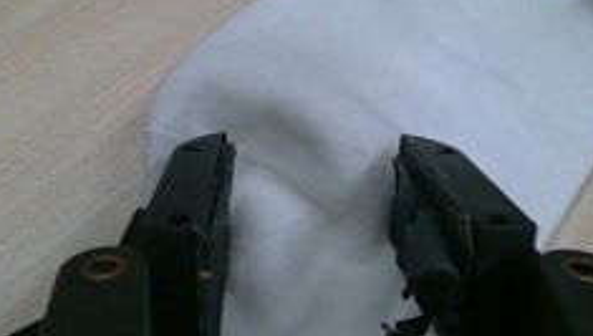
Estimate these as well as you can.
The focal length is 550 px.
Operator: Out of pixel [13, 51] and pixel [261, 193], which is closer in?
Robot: pixel [261, 193]
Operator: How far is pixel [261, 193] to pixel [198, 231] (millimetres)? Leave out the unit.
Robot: 31
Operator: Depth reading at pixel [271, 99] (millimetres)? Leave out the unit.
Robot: 102
